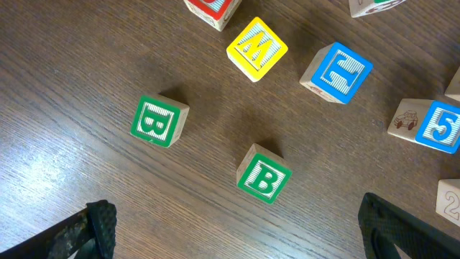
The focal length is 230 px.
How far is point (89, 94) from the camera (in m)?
0.194
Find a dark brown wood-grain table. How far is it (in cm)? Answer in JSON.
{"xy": [65, 85], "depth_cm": 19.4}
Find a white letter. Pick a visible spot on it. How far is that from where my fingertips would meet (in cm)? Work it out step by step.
Where the fingertips would meet: pixel (227, 212), depth ≈ 9.5 cm
White letter: pixel (336, 72), depth ≈ 15.2 cm
Forward = object depth - fingertip depth = 15.2 - 9.5 = 5.7 cm
Right of the fingertips ≈ 7.1 cm
Down from the fingertips ≈ -7.2 cm
Distance = √(forward² + right² + down²) = √(5.7² + 7.1² + (-7.2)²) = 11.6 cm
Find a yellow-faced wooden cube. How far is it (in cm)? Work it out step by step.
Pixel: (256, 49)
Edge pixels: (238, 67), (273, 32)
Size in pixels = √((273 - 238)² + (67 - 32)²) = 49 px
True size ≈ 3.2 cm
Distance from the camera = focal length × true size / size in pixels = 230 × 3.2 / 49 = 15.0 cm
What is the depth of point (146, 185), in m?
0.205
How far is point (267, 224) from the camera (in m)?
0.207
